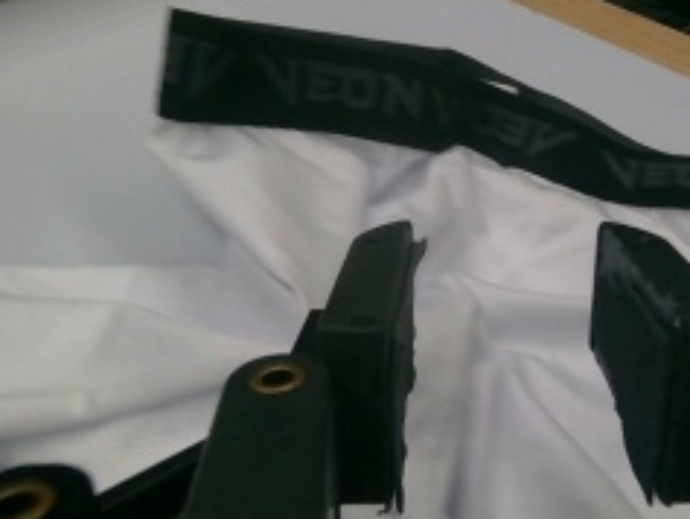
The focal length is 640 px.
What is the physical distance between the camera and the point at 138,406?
0.696 feet

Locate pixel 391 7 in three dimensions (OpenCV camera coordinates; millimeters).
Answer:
(30, -161, 399)

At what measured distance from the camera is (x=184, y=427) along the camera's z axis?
20.8 centimetres

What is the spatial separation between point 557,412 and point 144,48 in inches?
11.24

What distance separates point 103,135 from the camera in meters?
0.30

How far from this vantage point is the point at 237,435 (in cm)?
6.2

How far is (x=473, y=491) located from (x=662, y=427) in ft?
0.42

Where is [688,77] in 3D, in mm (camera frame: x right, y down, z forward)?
(206, -110, 349)

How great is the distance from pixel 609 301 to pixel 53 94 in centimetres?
30.6

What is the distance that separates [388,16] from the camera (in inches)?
15.38

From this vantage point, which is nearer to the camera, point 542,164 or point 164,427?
point 164,427

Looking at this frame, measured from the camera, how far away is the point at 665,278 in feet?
0.26

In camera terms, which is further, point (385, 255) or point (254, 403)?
point (385, 255)

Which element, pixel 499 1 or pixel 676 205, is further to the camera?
pixel 499 1

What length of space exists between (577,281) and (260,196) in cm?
12.9

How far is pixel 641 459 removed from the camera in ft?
0.26

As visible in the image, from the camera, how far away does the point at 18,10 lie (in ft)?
1.25

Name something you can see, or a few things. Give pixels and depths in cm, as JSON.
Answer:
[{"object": "white cloth", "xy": [505, 263], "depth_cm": 24.9}, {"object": "lettered waistband", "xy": [461, 115], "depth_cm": 27.4}]
